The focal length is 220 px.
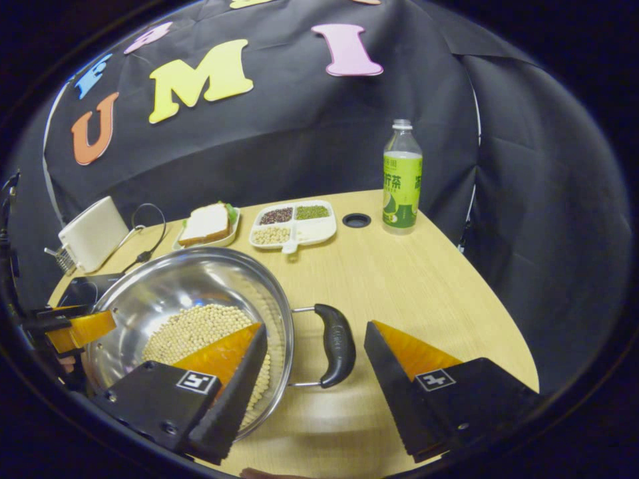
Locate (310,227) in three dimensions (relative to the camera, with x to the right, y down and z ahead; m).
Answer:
(-0.016, -0.025, 0.387)

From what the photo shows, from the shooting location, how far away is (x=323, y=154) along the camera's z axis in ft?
1.948

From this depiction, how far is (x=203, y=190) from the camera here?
1.990 ft

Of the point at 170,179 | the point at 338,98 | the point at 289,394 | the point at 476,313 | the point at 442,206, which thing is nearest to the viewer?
the point at 289,394

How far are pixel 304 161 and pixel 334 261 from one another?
16.64 inches

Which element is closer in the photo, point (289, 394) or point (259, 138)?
point (289, 394)

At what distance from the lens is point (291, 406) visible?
0.453 feet

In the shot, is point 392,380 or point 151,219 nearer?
point 392,380

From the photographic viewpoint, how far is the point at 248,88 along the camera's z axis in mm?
451

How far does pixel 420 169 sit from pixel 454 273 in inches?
6.94

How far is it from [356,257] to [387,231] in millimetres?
89

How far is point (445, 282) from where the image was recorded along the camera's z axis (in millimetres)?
240

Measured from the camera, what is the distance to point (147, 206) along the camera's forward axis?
57.1 cm

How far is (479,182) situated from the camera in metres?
0.563

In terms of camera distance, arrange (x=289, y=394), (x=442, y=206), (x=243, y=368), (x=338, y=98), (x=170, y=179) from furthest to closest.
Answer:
(x=442, y=206)
(x=170, y=179)
(x=338, y=98)
(x=289, y=394)
(x=243, y=368)

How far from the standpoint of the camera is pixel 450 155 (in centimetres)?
55.5

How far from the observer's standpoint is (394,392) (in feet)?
0.253

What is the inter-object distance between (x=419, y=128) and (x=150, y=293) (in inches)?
30.88

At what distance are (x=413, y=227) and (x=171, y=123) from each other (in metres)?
0.752

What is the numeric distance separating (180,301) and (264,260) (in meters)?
0.153

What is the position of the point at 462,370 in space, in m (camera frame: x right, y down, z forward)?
(0.065, 0.065, 0.061)

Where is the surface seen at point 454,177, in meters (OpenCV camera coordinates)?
(0.460, -0.239, 0.599)

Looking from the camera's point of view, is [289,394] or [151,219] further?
[151,219]
